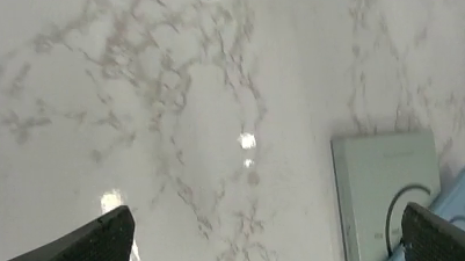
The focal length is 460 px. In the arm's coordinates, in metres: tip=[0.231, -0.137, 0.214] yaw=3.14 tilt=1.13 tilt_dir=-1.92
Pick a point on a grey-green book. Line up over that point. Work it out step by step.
Grey-green book: at (385, 172)
Going straight down, the gripper lands at: (95, 213)
Error right in the image ≈ 0.285 m
Error up in the image ≈ 0.041 m
Image right, in the arm's axes = (cos(yaw), sin(yaw)) = (cos(3.14), sin(3.14)) = (-1.000, 0.002)
Image up, in the arm's axes = (-sin(yaw), cos(yaw)) = (-0.002, -1.000)
Move = error right * image right + error up * image up = 0.285 * (-1.000, 0.002) + 0.041 * (-0.002, -1.000) = (-0.285, -0.040) m
Target = tip + move = (0.231, -0.137) + (-0.285, -0.040) = (-0.054, -0.177) m
Distance to move = sqrt((-0.285)^2 + (-0.040)^2) = 0.288 m
Lined up before the move (within 0.02 m)? 0.288 >= 0.02, so no
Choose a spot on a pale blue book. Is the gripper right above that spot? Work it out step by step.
Pale blue book: at (463, 204)
Going straight down, the gripper lands at: (95, 213)
Error right in the image ≈ 0.408 m
Error up in the image ≈ 0.008 m
Image right, in the arm's axes = (cos(yaw), sin(yaw)) = (cos(3.14), sin(3.14)) = (-1.000, 0.002)
Image up, in the arm's axes = (-sin(yaw), cos(yaw)) = (-0.002, -1.000)
Move = error right * image right + error up * image up = 0.408 * (-1.000, 0.002) + 0.008 * (-0.002, -1.000) = (-0.408, -0.007) m
Target = tip + move = (0.231, -0.137) + (-0.408, -0.007) = (-0.177, -0.144) m
Distance to move = sqrt((-0.408)^2 + (-0.007)^2) = 0.408 m
Lined up (within 0.02 m)? 0.408 >= 0.02, so no
